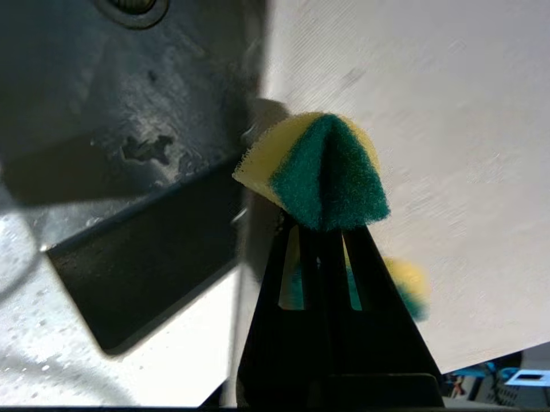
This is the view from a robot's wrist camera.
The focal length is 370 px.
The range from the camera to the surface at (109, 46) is four hundred forty-seven millimetres.
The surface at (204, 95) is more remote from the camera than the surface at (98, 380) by two hundred eighty-eight millimetres.
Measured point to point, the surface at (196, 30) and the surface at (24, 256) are four hundred fifteen millimetres apart.
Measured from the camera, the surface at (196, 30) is five hundred twenty-nine millimetres away.
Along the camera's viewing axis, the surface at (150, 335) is two hundred ninety-four millimetres out.
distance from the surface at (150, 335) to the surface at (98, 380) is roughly forty-six millimetres
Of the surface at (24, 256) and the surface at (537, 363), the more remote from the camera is the surface at (537, 363).
